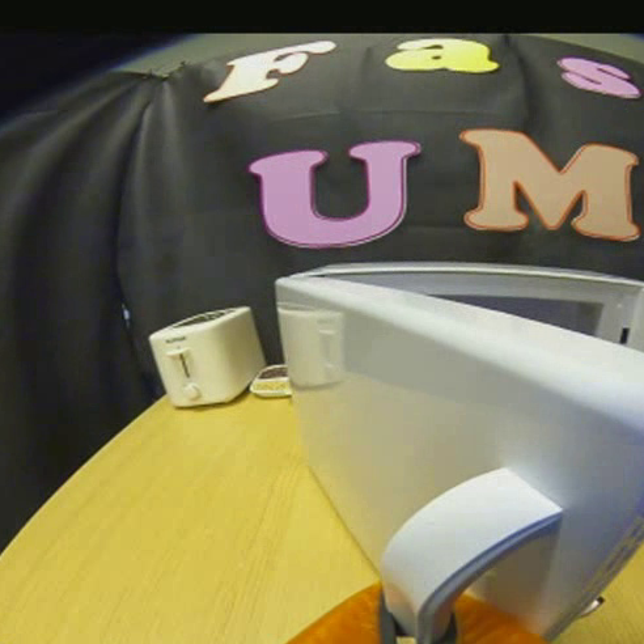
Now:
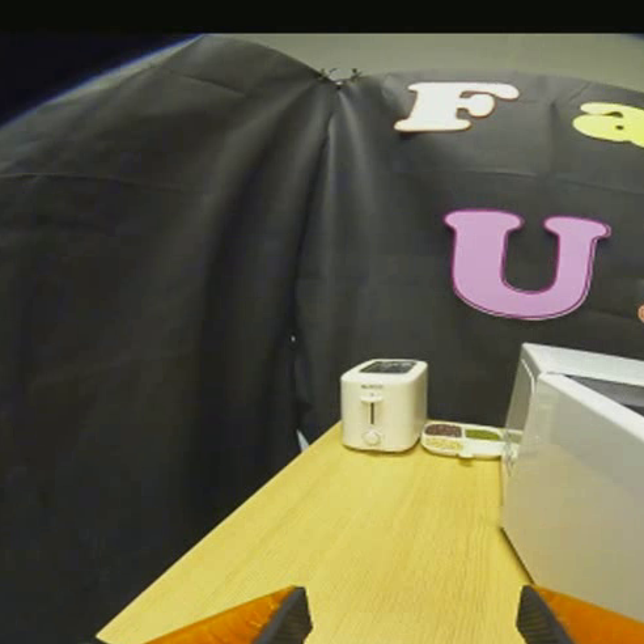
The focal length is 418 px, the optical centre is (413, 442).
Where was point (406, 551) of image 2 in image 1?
[205, 505]
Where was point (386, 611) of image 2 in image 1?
[171, 571]
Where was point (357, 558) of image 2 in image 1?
[155, 519]
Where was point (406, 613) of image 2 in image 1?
[190, 571]
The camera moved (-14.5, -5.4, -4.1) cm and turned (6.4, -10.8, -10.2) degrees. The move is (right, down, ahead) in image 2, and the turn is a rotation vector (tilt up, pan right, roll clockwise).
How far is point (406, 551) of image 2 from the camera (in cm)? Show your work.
Match in image 1: (205, 505)
Lens distortion: too large to triangulate
Depth by eye ≈ 45.9 cm
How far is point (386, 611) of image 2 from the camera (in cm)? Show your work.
Match in image 1: (171, 571)
Lens distortion: too large to triangulate
Depth by eye ≈ 36.2 cm
